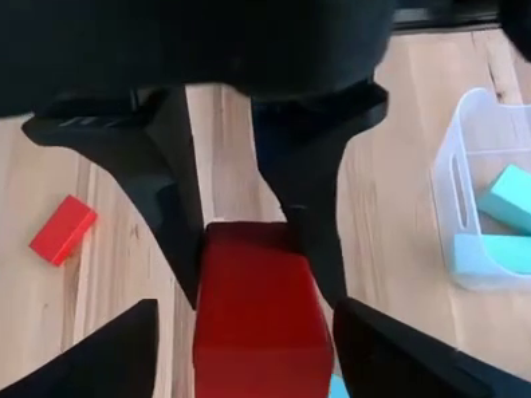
Prompt: Determine the left-right offset of the teal cube at pixel (522, 201) from the fingertips.
Response: 0.223 m right, approximately.

Prompt: If the end effector travels 0.3 m straight along where it's pointed, does it stop short of the teal cube at pixel (522, 201)? Write 1 for yes and 0 for no.
Response: 0

Prompt: Depth to the red block at pixel (263, 351), please.
Response: Approximately 0.100 m.

Prompt: Lining up with the red block at pixel (263, 351) — what's the left/right and up/down move for the gripper?
Response: 0.001 m right and 0.003 m down, then it's aligned.

